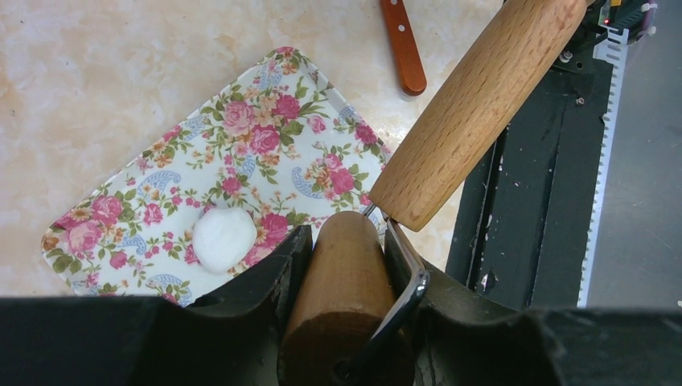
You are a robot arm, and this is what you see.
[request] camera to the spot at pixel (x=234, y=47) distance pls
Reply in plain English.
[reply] It's about 0.349 m away.
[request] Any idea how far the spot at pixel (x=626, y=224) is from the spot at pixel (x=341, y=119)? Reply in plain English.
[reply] About 0.342 m, straight-line.
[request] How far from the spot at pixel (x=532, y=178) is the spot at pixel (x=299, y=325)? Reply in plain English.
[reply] Roughly 0.377 m in a straight line.
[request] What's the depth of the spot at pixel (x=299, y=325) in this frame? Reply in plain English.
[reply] I'd estimate 0.072 m.
